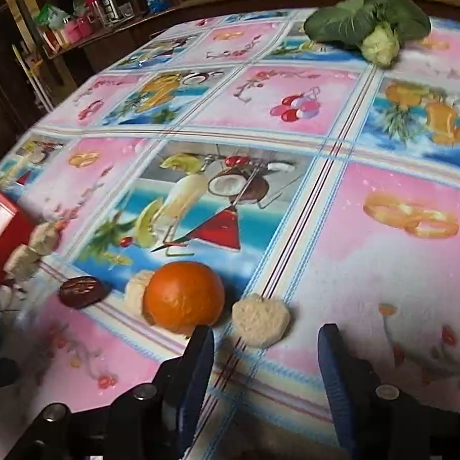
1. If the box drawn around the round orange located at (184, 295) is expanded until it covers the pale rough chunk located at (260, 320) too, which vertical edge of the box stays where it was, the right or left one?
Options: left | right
left
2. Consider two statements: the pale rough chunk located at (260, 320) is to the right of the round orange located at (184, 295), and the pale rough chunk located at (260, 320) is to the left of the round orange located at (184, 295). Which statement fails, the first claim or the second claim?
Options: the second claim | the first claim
the second claim
